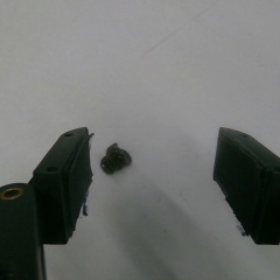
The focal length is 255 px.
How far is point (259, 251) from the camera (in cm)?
12.0
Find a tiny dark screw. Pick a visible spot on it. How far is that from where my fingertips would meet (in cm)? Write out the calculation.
Where the fingertips would meet: pixel (152, 154), depth ≈ 11.2 cm
Tiny dark screw: pixel (114, 159), depth ≈ 13.6 cm
Ahead = object depth − fingertip depth = 13.6 − 11.2 = 2.4 cm
Right of the fingertips ≈ -1.8 cm
Down from the fingertips ≈ 0.4 cm
Straight-line distance = √(ahead² + right² + down²) = √(2.4² + (-1.8)² + 0.4²) = 3.0 cm
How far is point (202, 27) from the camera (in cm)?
20.4
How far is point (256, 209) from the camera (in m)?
0.076
